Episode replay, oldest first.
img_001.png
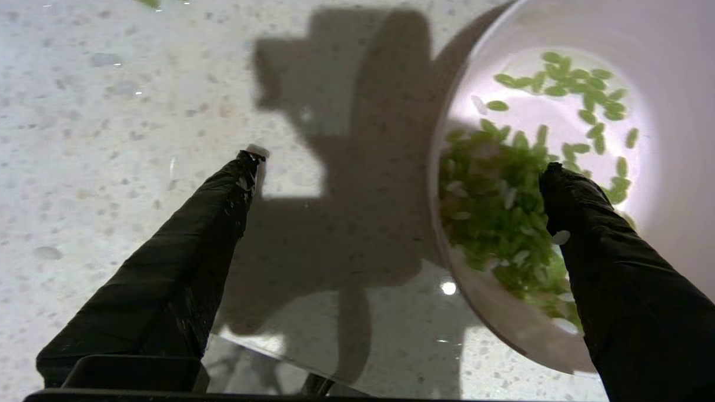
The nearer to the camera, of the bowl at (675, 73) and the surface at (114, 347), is the surface at (114, 347).
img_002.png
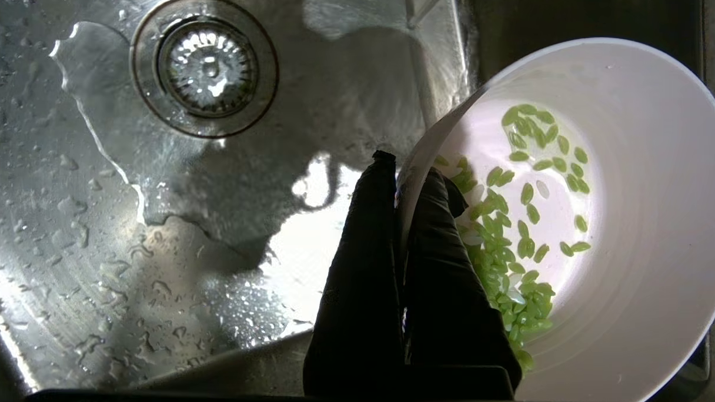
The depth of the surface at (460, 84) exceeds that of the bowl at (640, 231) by 0.204 metres.
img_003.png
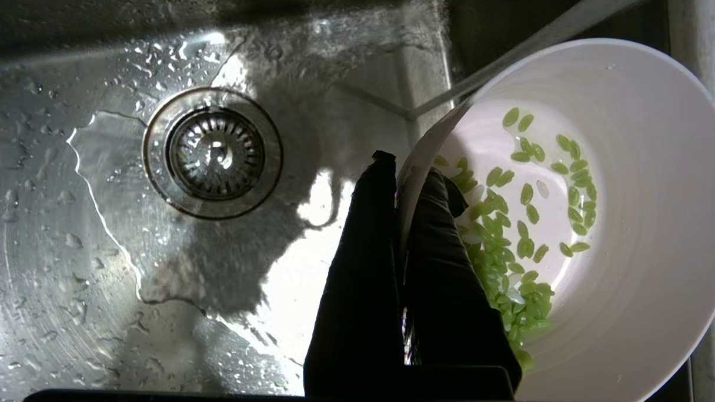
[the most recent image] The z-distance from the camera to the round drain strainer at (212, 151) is 0.327 metres.
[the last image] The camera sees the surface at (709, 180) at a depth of 0.135 metres.
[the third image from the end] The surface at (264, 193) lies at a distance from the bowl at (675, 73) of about 0.156 metres.
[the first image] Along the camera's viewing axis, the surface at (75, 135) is 0.133 metres out.
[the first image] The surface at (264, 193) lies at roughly 0.144 metres from the camera.
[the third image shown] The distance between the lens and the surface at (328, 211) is 0.356 metres.
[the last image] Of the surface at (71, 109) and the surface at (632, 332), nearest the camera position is the surface at (632, 332).
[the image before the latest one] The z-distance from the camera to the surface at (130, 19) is 0.293 metres.
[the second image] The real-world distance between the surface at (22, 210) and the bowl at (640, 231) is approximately 0.408 metres.
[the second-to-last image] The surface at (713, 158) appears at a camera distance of 0.130 metres.
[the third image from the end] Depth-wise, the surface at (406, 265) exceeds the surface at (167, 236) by 0.068 metres.
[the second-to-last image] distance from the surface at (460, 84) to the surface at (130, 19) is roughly 0.279 metres
